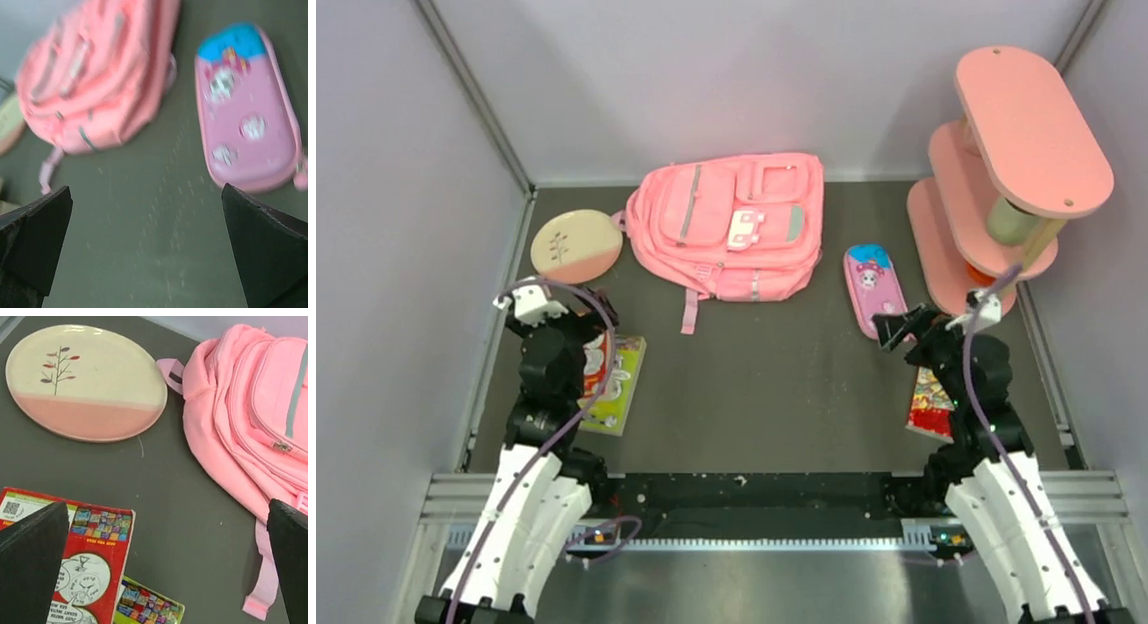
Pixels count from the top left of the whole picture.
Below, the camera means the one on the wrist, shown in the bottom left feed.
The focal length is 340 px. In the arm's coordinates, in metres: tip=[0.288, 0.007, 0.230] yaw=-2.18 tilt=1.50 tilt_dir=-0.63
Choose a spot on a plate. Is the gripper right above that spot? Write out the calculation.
Plate: at (86, 380)
Spot straight below the gripper: (108, 600)
Error right in the picture ≈ -0.054 m
Error up in the picture ≈ 0.284 m
Picture right, in the arm's axes = (cos(yaw), sin(yaw)) = (cos(-2.18), sin(-2.18)) = (-0.572, -0.820)
Picture up, in the arm's axes = (-sin(yaw), cos(yaw)) = (0.820, -0.572)
Move = error right × picture right + error up × picture up = -0.054 × (-0.572, -0.820) + 0.284 × (0.820, -0.572) = (0.264, -0.118) m
Target = tip + move = (0.288, 0.007) + (0.264, -0.118) = (0.552, -0.111) m
Distance to move = √(0.264² + (-0.118)²) = 0.289 m
Lined up (within 0.02 m)? 0.289 ≥ 0.02, so no
